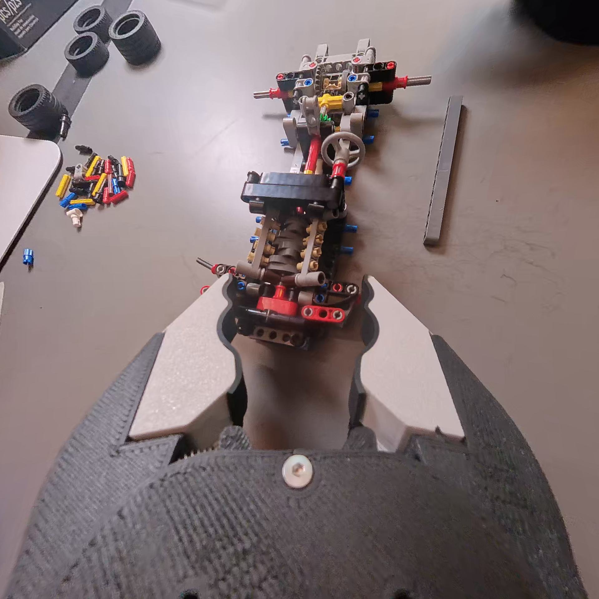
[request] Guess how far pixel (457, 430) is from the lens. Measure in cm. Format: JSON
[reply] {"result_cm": 6.1}
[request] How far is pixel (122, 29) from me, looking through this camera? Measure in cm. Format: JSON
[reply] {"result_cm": 26.2}
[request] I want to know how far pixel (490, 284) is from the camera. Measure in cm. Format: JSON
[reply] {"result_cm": 15.1}
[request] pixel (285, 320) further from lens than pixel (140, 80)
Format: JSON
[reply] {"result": false}
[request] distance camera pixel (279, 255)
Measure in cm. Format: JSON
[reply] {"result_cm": 14.2}
